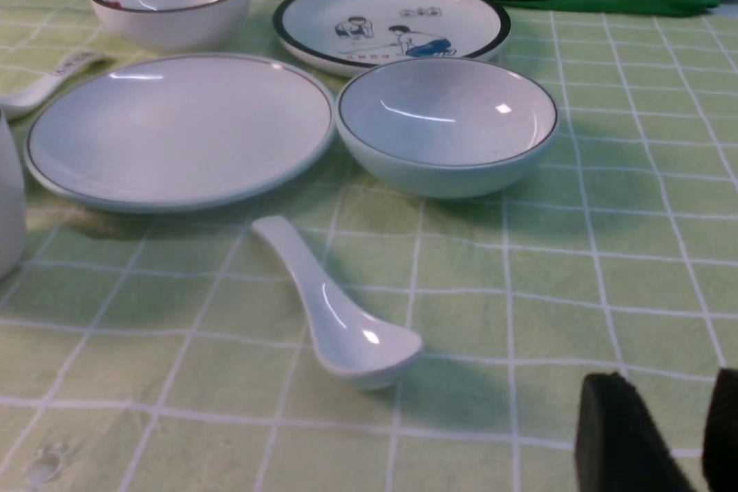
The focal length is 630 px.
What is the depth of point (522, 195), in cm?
38.0
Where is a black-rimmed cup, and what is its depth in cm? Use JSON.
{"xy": [1, 195], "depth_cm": 28.1}
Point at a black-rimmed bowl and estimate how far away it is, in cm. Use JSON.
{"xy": [171, 19], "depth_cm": 43.4}
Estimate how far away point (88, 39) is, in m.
0.510
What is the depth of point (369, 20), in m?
0.549
